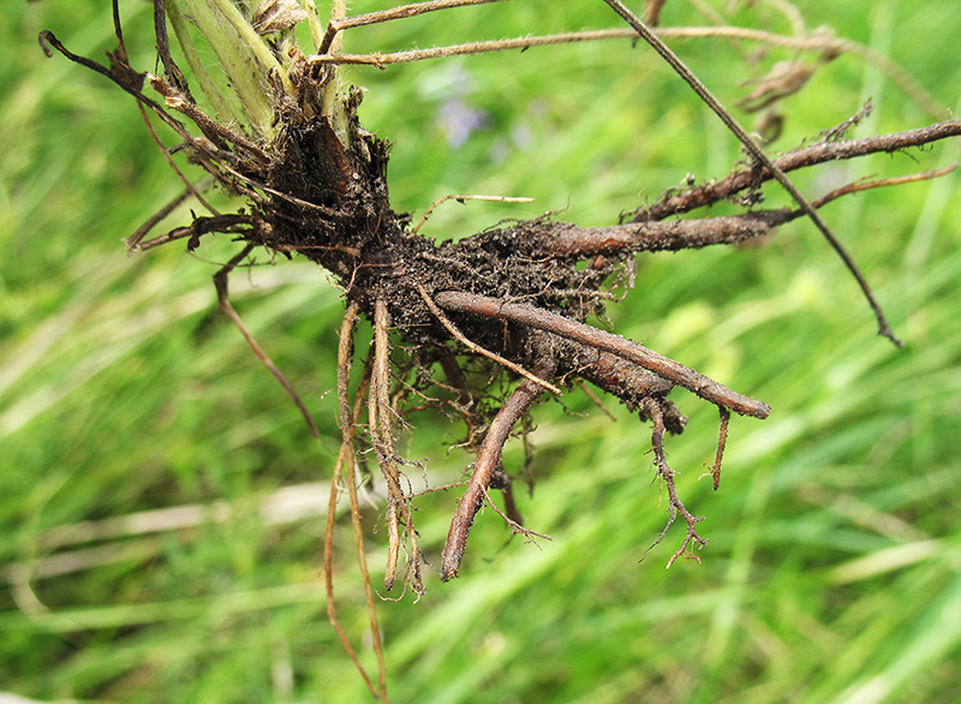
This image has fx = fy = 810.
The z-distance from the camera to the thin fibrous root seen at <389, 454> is 14.2 cm.
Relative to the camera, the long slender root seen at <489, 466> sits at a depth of 13.7 cm.
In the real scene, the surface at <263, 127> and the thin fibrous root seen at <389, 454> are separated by 6.0 cm, point to point.
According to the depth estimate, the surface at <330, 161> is 13.9 cm from the camera.
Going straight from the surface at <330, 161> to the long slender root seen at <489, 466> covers 5.9 cm.
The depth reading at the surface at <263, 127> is 13.8 cm.
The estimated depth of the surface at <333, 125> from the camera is 13.7 cm.
